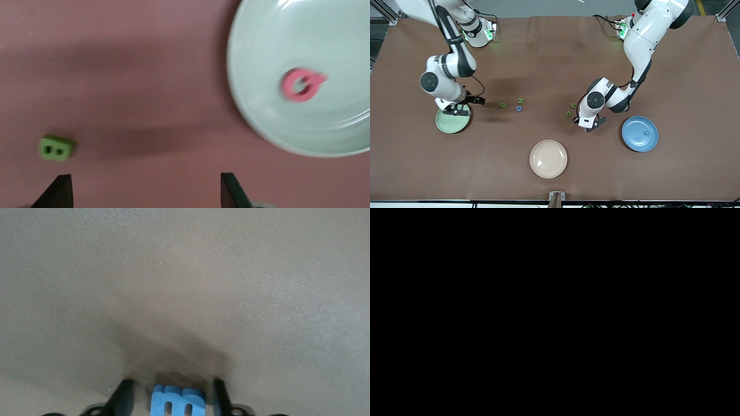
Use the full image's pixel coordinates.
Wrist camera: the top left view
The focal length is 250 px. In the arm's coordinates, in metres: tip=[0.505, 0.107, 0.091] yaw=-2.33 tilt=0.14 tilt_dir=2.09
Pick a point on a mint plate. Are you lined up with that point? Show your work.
Mint plate: pixel (319, 12)
Spot straight below the gripper: (155, 121)
Gap right in the image ≈ 0.149 m
Gap up in the image ≈ 0.106 m
Image right, in the arm's axes = (cos(yaw), sin(yaw)) = (cos(-2.33), sin(-2.33)) = (-0.688, -0.725)
Image up, in the arm's axes = (-sin(yaw), cos(yaw)) = (0.725, -0.688)
Move = gap right × image right + gap up × image up = 0.149 × (-0.688, -0.725) + 0.106 × (0.725, -0.688) = (-0.026, -0.181) m
Target = tip + move = (0.505, 0.107) + (-0.026, -0.181) = (0.479, -0.074) m
Length of the move = √((-0.026)² + (-0.181)²) = 0.183 m
Lined up (within 0.02 m)? 0.183 ≥ 0.02, so no
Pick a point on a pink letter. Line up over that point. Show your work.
Pink letter: pixel (302, 85)
Spot straight below the gripper: (155, 121)
Gap right in the image ≈ 0.141 m
Gap up in the image ≈ 0.039 m
Image right, in the arm's axes = (cos(yaw), sin(yaw)) = (cos(-2.33), sin(-2.33)) = (-0.688, -0.725)
Image up, in the arm's axes = (-sin(yaw), cos(yaw)) = (0.725, -0.688)
Move = gap right × image right + gap up × image up = 0.141 × (-0.688, -0.725) + 0.039 × (0.725, -0.688) = (-0.069, -0.129) m
Target = tip + move = (0.505, 0.107) + (-0.069, -0.129) = (0.436, -0.022) m
Length of the move = √((-0.069)² + (-0.129)²) = 0.146 m
Already lined up (within 0.02 m)? 0.146 ≥ 0.02, so no
